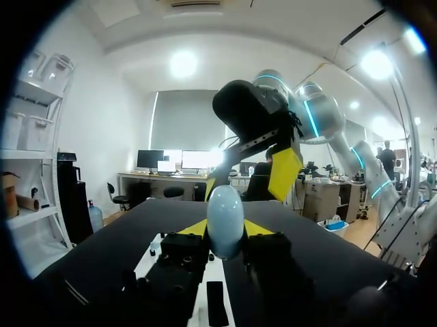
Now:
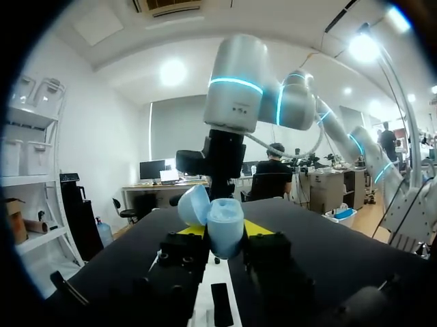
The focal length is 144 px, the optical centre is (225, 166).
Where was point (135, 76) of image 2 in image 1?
[145, 63]
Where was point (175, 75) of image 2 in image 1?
[185, 68]
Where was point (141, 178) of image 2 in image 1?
[138, 165]
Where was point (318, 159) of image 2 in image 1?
[316, 168]
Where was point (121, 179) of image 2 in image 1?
[117, 164]
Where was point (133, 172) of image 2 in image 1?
[131, 158]
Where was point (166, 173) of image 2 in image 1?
[164, 164]
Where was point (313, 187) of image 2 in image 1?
[308, 195]
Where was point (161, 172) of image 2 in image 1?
[159, 162]
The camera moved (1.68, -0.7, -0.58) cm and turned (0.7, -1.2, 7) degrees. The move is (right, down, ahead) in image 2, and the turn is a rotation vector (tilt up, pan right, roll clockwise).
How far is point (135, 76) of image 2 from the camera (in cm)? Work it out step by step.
Match in image 1: (145, 63)
Lens distortion: too large to triangulate
Depth ≈ 162.3 cm
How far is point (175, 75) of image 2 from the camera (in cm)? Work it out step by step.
Match in image 1: (185, 68)
Lens distortion: too large to triangulate
Depth ≈ 192.9 cm
